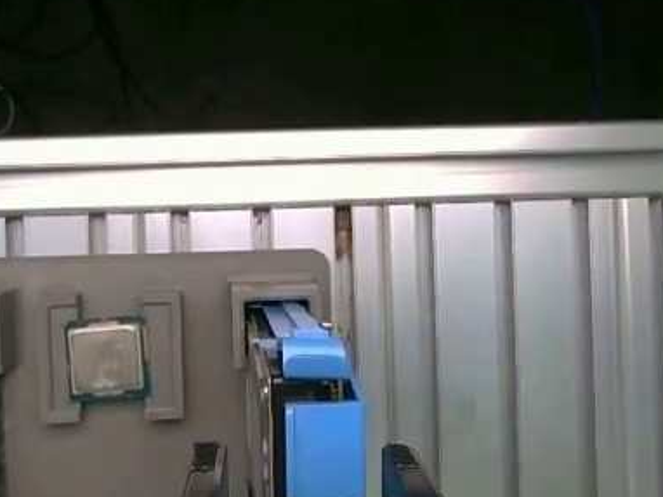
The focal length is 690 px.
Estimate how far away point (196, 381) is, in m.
0.32
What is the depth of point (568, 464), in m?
0.34
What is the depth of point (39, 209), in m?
0.33
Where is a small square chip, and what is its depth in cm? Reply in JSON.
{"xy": [105, 346], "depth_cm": 31.1}
